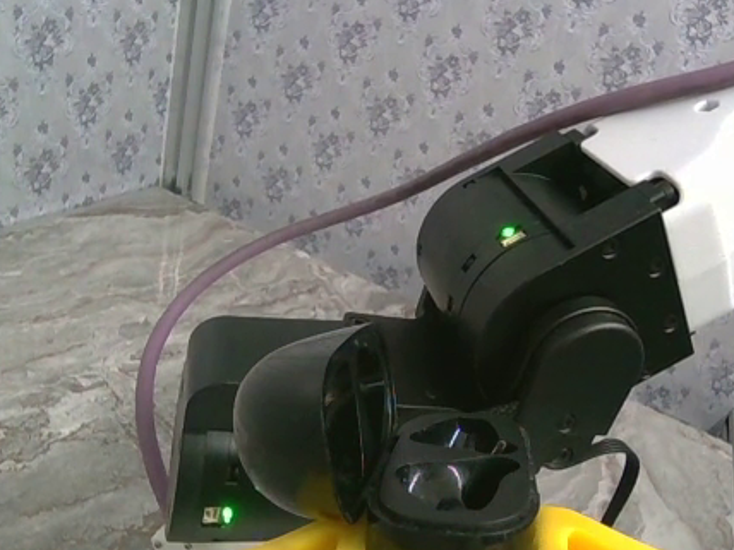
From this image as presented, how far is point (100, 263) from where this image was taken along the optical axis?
0.666 m

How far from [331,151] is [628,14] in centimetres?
36.5

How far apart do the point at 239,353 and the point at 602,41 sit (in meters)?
0.582

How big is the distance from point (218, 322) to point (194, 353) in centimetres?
1.4

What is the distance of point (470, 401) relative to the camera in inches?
8.00

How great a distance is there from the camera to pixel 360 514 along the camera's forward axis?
79 mm

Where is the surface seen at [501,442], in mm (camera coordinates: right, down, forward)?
(18, 22, 86)

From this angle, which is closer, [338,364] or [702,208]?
[338,364]

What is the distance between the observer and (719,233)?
0.182 meters

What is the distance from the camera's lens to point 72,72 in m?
0.724

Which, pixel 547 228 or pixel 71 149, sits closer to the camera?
pixel 547 228

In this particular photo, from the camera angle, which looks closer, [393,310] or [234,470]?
[234,470]

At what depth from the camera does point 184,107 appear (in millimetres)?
870

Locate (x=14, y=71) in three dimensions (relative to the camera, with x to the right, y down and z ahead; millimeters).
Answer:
(-325, -189, 665)

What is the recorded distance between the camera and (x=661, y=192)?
18.1 cm

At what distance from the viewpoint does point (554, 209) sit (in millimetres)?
197

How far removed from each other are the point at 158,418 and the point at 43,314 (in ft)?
0.509

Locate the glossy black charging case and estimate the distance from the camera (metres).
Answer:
[446, 492], 0.076 metres
